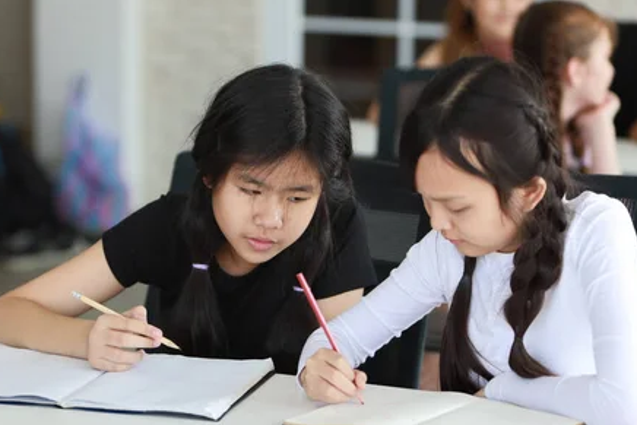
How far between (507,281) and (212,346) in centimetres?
50

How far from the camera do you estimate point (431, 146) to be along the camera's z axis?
1.74 meters

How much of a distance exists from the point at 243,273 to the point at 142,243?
0.16m

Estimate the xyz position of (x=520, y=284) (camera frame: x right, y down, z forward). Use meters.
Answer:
(0.26, 0.09, 1.80)

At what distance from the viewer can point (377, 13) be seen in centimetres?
539

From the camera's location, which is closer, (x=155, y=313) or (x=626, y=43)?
(x=155, y=313)

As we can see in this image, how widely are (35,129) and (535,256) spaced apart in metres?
4.19

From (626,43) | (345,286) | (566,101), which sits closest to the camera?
(345,286)

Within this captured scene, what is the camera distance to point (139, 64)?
5680 millimetres

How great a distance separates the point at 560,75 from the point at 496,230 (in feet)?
4.84

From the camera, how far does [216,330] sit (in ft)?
6.91

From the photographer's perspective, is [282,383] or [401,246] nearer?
[282,383]

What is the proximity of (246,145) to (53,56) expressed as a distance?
150 inches

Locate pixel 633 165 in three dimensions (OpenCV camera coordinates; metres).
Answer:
(0.77, -0.11, 3.44)

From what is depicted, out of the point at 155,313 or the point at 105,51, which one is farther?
the point at 105,51

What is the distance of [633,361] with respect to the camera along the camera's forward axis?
164 centimetres

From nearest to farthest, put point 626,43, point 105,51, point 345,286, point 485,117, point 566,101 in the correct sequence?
1. point 485,117
2. point 345,286
3. point 566,101
4. point 626,43
5. point 105,51

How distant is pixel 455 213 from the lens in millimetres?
1728

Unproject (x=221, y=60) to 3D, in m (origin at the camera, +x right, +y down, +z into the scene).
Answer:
(-0.39, -0.61, 5.58)

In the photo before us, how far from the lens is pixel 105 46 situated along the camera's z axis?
5563 millimetres

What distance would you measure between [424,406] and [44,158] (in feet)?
13.8

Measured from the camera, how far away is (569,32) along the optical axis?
10.4ft

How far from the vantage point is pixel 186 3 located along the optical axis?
559cm
